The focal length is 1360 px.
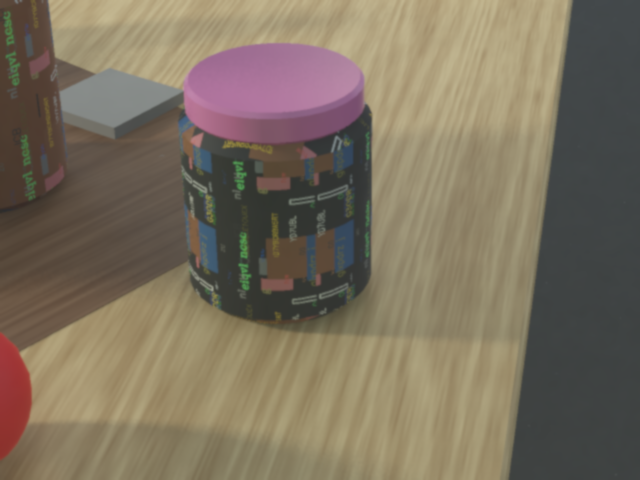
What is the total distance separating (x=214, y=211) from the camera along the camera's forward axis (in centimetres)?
59.3

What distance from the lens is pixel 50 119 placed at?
70.7cm

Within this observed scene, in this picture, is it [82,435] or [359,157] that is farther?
[359,157]

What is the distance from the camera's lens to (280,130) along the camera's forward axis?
567 mm

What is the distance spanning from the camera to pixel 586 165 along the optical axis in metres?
2.19

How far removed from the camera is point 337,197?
59.0 centimetres

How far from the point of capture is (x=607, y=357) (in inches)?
68.29

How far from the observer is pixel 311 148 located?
574 millimetres

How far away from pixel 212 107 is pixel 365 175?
3.04 inches

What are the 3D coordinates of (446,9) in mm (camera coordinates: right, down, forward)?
(89, -162, 956)

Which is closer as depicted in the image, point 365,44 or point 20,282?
point 20,282

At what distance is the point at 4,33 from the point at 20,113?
0.144 ft

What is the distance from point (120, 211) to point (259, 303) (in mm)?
136

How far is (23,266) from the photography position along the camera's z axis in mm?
665

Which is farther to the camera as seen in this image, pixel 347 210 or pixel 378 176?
pixel 378 176

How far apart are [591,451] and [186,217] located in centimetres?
105.7

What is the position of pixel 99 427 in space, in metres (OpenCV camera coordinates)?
(-0.090, 0.077, 0.556)
